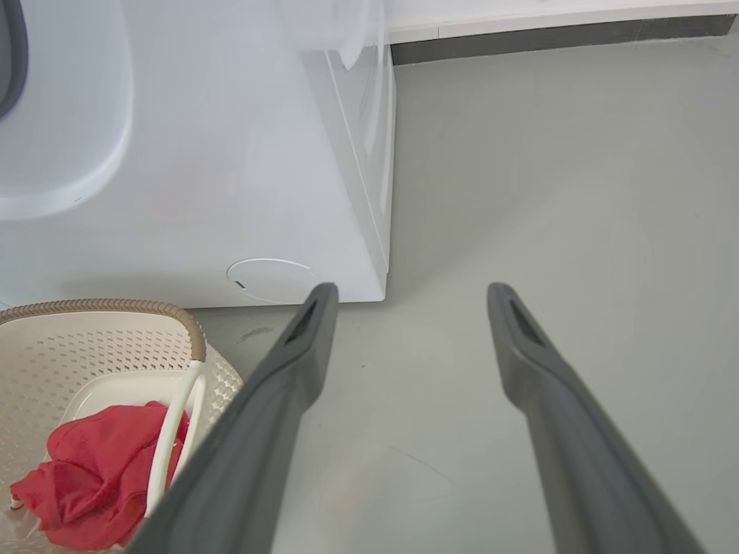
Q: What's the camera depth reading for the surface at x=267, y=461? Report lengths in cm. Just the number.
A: 6.8
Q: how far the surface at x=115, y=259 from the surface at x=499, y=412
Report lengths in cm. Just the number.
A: 44.6
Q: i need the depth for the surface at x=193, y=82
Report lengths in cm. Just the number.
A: 23.6
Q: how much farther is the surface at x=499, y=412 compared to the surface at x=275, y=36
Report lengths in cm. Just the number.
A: 20.3
